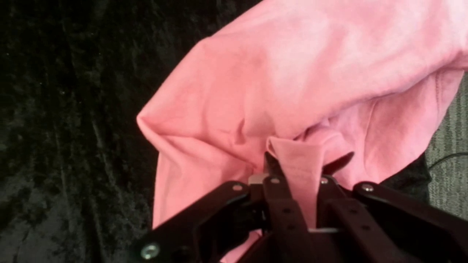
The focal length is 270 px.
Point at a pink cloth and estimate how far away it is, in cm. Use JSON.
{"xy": [320, 80], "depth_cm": 15.3}
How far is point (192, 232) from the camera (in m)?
0.092
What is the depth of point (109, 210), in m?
0.200
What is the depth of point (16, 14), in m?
0.227
